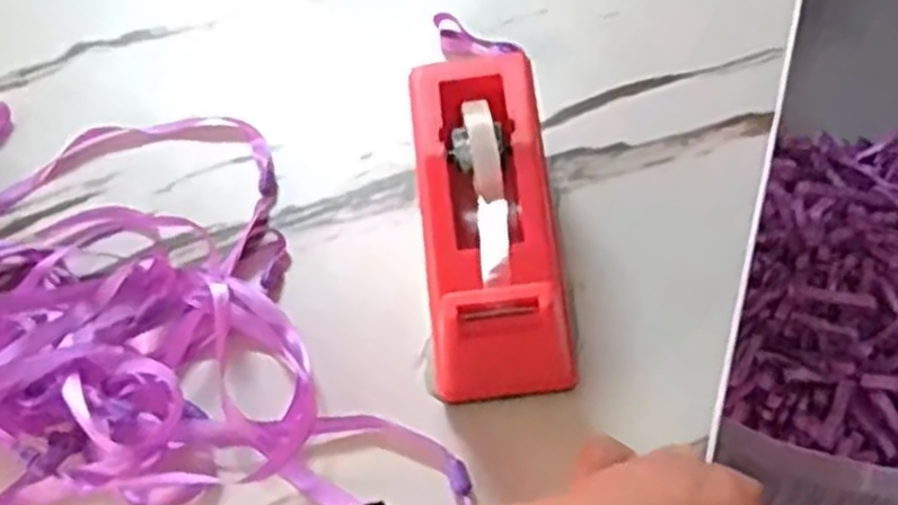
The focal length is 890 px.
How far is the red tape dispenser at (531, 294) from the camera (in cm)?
40.7
